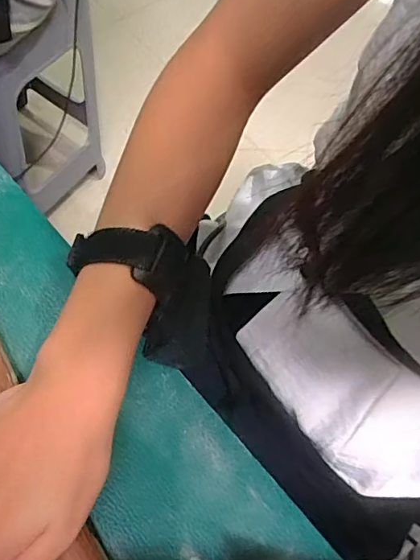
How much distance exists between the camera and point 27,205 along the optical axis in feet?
1.096

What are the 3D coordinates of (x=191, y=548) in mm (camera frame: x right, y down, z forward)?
(-11, 157, 250)

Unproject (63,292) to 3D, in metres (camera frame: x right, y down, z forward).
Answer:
(-0.102, 0.010, 0.303)

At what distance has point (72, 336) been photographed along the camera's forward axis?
22.4 centimetres

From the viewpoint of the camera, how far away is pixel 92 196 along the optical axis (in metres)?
1.229

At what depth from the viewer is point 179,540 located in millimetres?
251

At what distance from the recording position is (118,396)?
218 millimetres

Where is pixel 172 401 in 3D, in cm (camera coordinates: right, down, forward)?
(-2.6, 8.0, 28.9)

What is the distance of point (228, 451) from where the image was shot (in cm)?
28.3

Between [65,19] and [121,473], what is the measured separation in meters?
0.851

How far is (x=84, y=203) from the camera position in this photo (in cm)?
120.2

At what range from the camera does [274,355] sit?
1.271 ft

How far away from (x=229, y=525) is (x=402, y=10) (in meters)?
0.258

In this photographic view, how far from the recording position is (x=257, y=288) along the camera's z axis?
1.330 ft

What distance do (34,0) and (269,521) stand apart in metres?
0.782
